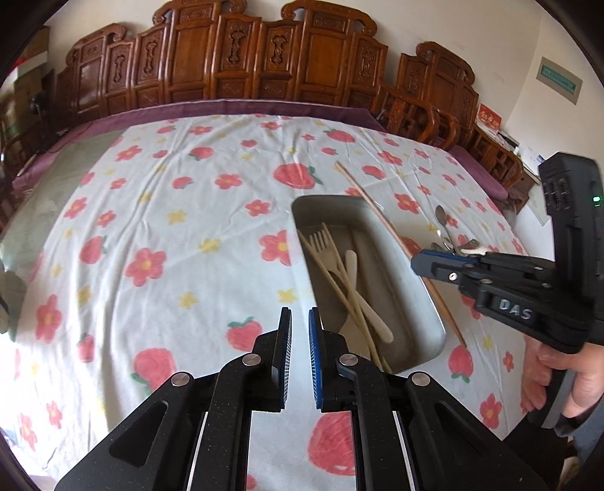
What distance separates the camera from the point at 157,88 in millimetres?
812

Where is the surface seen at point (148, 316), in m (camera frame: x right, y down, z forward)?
(-0.161, 0.062, 0.199)

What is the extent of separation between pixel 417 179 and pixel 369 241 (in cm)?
28.1

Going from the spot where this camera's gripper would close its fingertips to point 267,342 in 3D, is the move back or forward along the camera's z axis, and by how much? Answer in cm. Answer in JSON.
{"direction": "back", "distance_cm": 3.7}

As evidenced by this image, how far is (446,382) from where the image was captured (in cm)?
20.5

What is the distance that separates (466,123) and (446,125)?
0.78 meters

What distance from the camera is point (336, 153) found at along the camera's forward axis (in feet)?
1.51

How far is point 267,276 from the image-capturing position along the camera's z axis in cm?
25.6

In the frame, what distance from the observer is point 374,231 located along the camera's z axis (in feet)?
0.99

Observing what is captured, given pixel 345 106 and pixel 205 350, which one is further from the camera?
pixel 345 106

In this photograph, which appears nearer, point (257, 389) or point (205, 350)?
point (257, 389)

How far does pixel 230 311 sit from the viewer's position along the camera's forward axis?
0.734 feet

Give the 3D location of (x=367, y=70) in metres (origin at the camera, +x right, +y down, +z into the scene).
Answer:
(0.366, -1.032, 0.935)

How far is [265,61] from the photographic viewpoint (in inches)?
33.77

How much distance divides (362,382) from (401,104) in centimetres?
115.4

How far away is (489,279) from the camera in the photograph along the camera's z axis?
103 mm

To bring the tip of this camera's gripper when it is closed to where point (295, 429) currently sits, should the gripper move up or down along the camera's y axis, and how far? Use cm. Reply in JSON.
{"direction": "down", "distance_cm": 11.8}

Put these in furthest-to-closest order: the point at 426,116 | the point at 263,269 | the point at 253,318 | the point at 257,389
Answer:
the point at 426,116, the point at 263,269, the point at 253,318, the point at 257,389

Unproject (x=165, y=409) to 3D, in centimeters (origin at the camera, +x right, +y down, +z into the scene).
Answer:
(-4.4, 4.9, 5.3)

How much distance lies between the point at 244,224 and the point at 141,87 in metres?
1.28

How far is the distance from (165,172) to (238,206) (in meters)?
0.17

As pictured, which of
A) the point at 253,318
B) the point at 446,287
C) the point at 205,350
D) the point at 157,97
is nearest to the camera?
the point at 205,350

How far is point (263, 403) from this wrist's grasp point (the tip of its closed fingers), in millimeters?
67

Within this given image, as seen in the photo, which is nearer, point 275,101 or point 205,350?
point 205,350

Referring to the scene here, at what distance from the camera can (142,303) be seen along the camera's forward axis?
0.21 meters

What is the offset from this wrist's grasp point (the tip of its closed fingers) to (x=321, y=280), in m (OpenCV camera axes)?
(0.023, -0.009, 0.131)

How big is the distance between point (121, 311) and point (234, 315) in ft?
0.44
